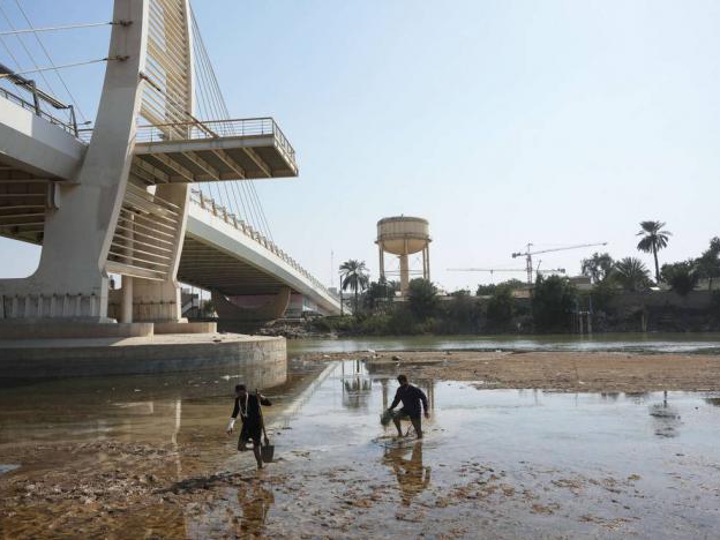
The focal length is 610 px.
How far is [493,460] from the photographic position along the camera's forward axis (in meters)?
8.80

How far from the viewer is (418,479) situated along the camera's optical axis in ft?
25.7

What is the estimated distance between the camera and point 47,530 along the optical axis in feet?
19.6

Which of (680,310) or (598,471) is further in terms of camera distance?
(680,310)

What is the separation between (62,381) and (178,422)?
1083 cm

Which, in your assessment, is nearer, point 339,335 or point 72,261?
point 72,261

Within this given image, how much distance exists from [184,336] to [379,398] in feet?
55.8

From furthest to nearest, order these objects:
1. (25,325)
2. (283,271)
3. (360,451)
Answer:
1. (283,271)
2. (25,325)
3. (360,451)

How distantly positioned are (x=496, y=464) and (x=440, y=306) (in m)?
71.7

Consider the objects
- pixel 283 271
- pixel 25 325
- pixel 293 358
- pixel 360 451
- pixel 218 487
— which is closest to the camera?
pixel 218 487

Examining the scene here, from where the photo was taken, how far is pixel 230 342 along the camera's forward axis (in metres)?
27.4

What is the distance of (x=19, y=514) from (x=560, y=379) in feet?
54.2

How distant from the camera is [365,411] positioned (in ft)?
46.4

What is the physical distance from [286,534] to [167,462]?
389 cm

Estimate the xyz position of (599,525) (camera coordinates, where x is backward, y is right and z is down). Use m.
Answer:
(-5.98, 2.32, 2.48)

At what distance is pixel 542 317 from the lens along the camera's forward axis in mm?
74512

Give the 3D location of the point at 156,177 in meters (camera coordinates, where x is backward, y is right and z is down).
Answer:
(-31.06, -10.47, -4.76)

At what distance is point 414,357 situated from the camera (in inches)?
1279

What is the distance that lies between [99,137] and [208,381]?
12.3m

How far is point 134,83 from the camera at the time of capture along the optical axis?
27.0 metres

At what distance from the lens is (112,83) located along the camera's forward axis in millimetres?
26984

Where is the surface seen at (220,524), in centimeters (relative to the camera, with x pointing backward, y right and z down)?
(-612, -141, 257)

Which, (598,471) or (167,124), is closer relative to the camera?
(598,471)
